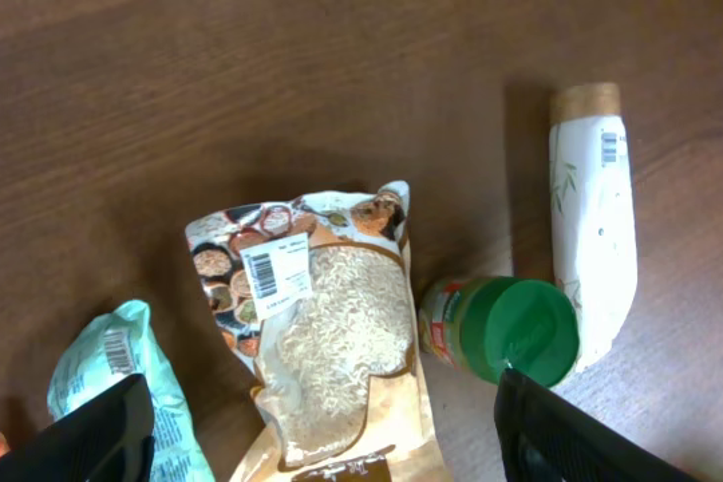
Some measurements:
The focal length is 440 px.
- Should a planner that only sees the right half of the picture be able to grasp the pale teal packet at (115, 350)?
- No.
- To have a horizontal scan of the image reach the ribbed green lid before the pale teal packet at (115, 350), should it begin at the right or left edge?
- Right.
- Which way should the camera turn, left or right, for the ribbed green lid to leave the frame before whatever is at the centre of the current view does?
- Left.
